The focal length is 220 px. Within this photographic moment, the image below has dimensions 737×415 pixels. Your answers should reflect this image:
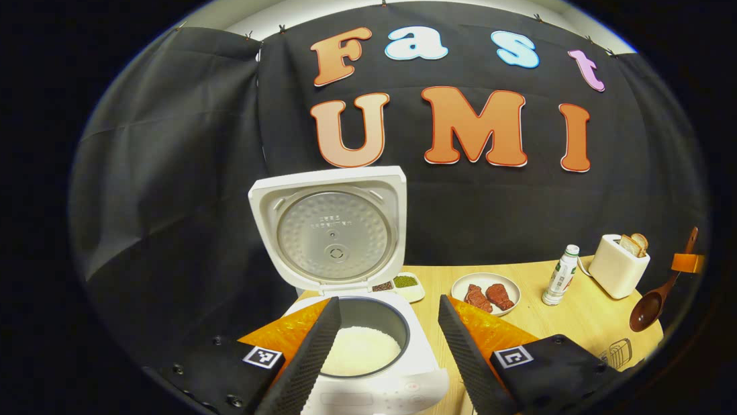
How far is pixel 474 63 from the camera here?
52.4 centimetres

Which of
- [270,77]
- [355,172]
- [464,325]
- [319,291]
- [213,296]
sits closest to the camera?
[464,325]

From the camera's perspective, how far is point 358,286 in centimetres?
40.3

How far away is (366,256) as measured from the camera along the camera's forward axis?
0.376 meters

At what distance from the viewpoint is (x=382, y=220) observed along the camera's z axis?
33.4 centimetres

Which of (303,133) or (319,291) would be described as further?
(303,133)

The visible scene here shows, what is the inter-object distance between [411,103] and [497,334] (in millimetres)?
766

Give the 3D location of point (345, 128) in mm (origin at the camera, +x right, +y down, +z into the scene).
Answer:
(-97, -356, 801)

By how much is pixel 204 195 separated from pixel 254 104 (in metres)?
0.580

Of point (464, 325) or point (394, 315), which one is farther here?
point (394, 315)

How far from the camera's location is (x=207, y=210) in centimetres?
64.5

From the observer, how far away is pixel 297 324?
10.0 centimetres

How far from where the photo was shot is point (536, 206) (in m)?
0.587

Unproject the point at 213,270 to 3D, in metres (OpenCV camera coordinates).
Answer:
(-0.611, 0.265, 0.643)

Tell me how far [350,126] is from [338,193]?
0.586 m

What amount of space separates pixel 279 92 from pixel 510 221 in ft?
3.966

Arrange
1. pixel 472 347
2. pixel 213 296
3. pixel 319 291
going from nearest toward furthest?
pixel 472 347, pixel 319 291, pixel 213 296

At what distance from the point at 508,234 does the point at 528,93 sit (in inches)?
23.61

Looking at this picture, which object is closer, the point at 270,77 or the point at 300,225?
the point at 300,225

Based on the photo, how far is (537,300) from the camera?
1.309 feet

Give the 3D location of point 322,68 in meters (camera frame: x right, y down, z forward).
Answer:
(-0.221, -0.699, 0.753)

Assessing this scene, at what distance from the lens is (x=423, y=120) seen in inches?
26.10

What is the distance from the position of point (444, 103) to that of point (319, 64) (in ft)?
1.987
